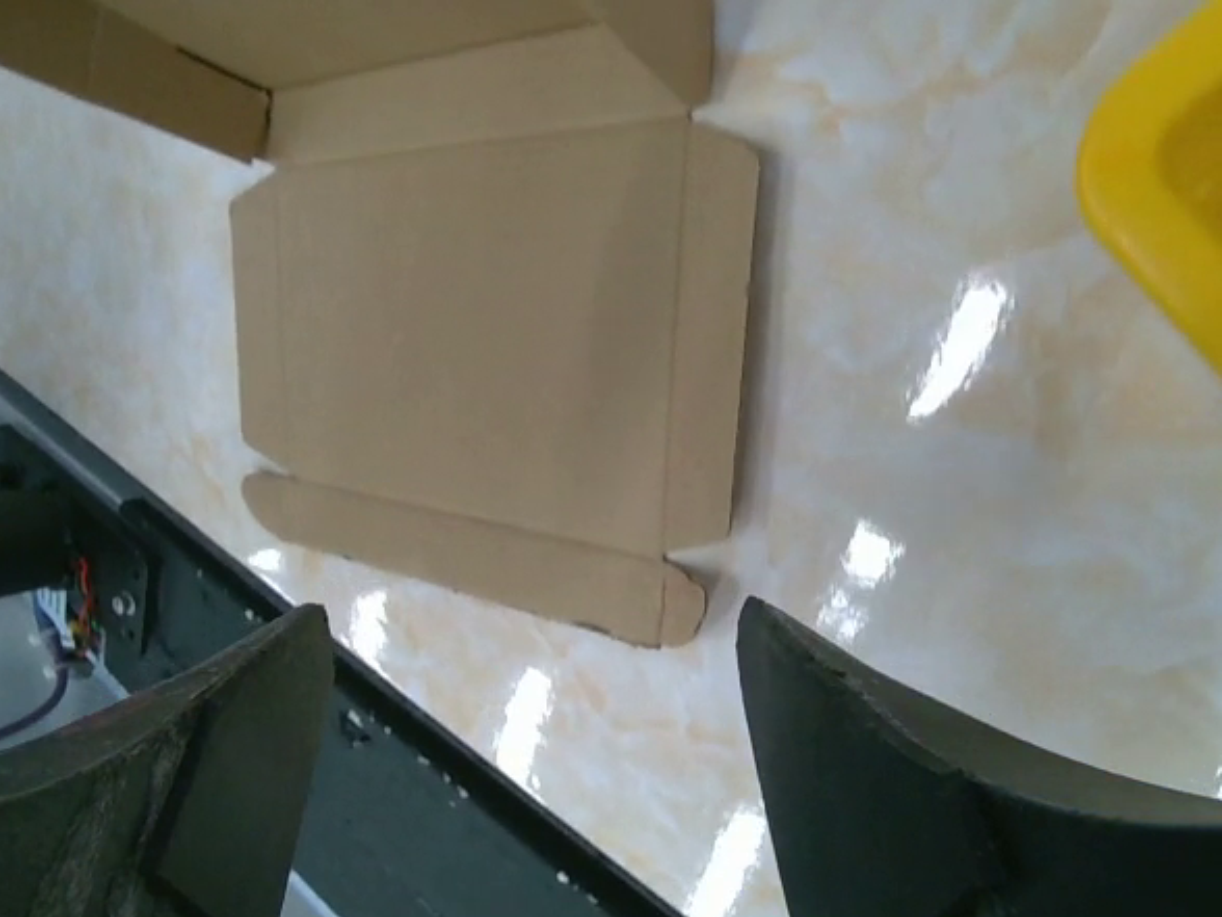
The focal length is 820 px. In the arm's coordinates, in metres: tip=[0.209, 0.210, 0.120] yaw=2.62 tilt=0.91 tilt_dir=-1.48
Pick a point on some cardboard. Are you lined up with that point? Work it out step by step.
Cardboard: at (495, 240)
Where the gripper would land if lowered vertically: (768, 524)
Error right in the image ≈ -0.101 m
Error up in the image ≈ 0.087 m
Image right, in the arm's axes = (cos(yaw), sin(yaw)) = (cos(2.62), sin(2.62)) = (-0.867, 0.498)
Image up, in the arm's axes = (-sin(yaw), cos(yaw)) = (-0.498, -0.867)
Move = error right × image right + error up × image up = -0.101 × (-0.867, 0.498) + 0.087 × (-0.498, -0.867) = (0.044, -0.126) m
Target = tip + move = (0.209, 0.210) + (0.044, -0.126) = (0.253, 0.084) m
Distance to move = √(0.044² + (-0.126)²) = 0.133 m
Lined up (within 0.02 m)? 0.133 ≥ 0.02, so no
